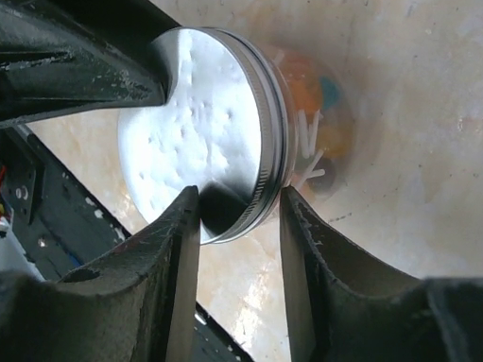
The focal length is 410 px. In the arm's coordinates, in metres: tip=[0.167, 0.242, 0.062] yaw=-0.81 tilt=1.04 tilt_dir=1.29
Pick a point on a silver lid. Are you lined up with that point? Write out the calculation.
Silver lid: pixel (205, 142)
Where the gripper would land if it went straight down: (324, 179)
Gap right in the image ≈ -0.008 m
Gap up in the image ≈ 0.020 m
Image right, in the arm's axes = (cos(yaw), sin(yaw)) = (cos(-0.81), sin(-0.81)) = (0.689, -0.724)
Image up, in the arm's axes = (-sin(yaw), cos(yaw)) = (0.724, 0.689)
Move = gap right · image right + gap up · image up = -0.008 · (0.689, -0.724) + 0.020 · (0.724, 0.689) = (0.009, 0.020) m
New position = tip + move = (0.167, 0.242) + (0.009, 0.020) = (0.176, 0.262) m
Distance to move = √(0.009² + 0.020²) = 0.022 m
Lined up (within 0.02 m)? 0.022 ≥ 0.02, so no
